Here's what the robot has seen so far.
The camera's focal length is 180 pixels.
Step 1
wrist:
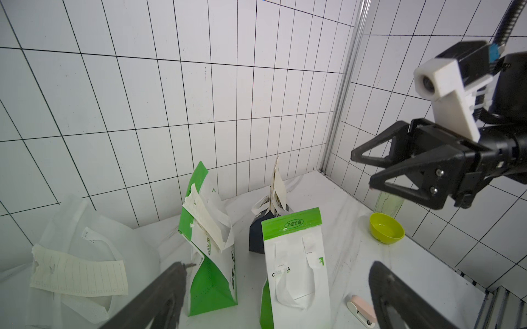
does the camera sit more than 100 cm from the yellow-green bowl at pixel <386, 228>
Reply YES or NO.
NO
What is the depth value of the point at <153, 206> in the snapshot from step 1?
61.5 cm
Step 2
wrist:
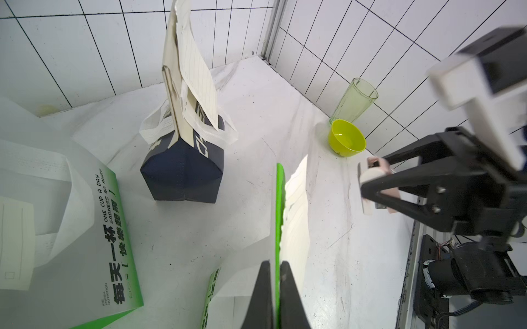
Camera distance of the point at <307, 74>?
68.1 cm
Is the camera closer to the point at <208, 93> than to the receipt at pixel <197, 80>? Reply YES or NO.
NO
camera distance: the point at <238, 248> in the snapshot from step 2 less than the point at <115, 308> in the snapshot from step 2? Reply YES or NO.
NO
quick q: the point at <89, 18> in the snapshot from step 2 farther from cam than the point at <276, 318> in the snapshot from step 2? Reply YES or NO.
YES
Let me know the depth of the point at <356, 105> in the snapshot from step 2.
51.1 cm
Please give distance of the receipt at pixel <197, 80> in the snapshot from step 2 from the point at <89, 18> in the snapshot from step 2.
28.4 cm
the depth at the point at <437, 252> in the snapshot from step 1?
67.3 cm
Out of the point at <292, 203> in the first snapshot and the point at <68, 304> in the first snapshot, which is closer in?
The point at <68, 304> in the first snapshot
